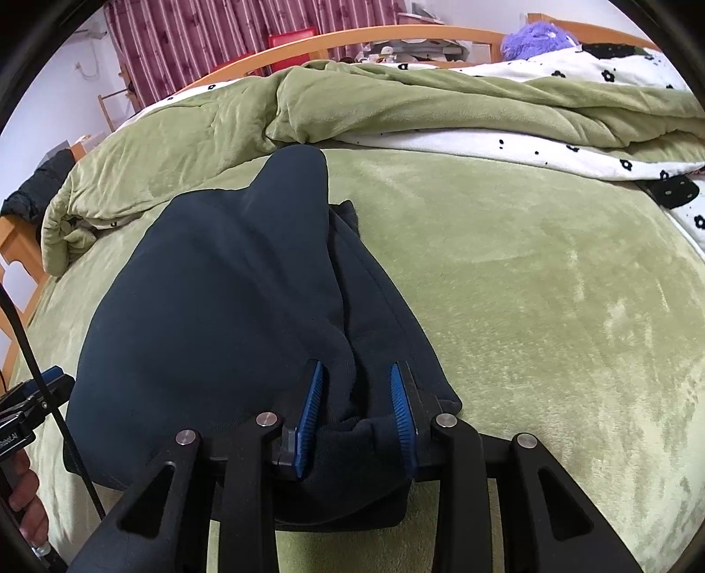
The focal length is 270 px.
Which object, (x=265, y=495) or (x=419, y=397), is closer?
(x=265, y=495)

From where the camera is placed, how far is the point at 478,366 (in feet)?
0.475

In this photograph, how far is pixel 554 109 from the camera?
10.03 inches

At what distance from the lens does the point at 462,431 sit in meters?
0.070

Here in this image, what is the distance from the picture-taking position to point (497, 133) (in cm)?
29.7

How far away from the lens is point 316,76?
37.0 cm

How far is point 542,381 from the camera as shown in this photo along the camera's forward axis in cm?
12.8

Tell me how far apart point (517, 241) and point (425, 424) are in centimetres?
19.2

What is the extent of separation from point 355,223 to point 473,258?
11.0cm

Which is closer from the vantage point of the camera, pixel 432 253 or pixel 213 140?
pixel 432 253

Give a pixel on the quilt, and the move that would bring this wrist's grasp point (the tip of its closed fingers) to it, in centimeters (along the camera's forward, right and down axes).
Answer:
(397, 102), offset (18.0, 5.4, -31.9)

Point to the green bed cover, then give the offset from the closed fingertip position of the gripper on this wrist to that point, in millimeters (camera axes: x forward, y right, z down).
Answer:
[551,309], offset (26, 134, -30)

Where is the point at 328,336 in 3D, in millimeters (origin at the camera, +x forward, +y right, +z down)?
(133, -15, 18)

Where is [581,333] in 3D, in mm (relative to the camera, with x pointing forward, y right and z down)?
(138, 153, 22)

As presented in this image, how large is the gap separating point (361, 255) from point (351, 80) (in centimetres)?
37.8

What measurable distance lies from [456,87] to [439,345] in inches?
16.47

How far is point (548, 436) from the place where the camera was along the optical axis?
0.108 m

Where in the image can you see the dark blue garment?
[212, 300]

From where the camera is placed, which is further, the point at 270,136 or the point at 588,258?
the point at 270,136

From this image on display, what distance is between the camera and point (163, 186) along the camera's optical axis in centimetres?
44.9
